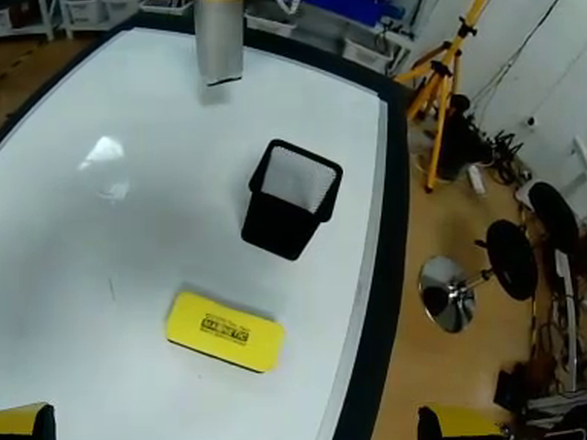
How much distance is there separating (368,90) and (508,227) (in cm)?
89.4

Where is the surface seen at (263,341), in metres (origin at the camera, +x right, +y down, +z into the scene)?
(-0.027, 0.114, 0.285)

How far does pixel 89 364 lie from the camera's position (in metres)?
0.25

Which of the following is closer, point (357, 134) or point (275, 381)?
point (275, 381)

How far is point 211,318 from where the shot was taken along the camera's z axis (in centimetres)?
28.3

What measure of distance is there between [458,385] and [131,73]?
1.61 metres

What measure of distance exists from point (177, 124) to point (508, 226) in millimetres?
1243

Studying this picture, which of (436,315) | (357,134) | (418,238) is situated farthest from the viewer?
(418,238)

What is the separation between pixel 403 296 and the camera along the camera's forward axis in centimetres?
134.3

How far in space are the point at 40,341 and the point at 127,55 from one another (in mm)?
541

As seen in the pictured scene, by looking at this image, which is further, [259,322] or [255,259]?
[255,259]

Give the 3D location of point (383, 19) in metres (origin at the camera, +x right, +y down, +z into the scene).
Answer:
(0.561, -1.167, 1.545)

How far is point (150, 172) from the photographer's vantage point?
38.3 cm

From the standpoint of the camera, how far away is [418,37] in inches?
63.00

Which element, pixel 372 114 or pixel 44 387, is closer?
pixel 44 387

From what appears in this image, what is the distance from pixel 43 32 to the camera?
5.517ft

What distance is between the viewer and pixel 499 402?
117.8 cm

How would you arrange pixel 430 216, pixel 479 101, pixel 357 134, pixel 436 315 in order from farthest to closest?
pixel 479 101
pixel 430 216
pixel 436 315
pixel 357 134

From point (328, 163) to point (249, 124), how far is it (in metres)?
0.20

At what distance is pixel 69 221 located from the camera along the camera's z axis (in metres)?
0.32

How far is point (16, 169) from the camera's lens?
1.091 feet

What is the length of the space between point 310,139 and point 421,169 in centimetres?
153.6

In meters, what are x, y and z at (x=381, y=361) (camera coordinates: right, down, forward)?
(0.109, 0.160, 0.341)
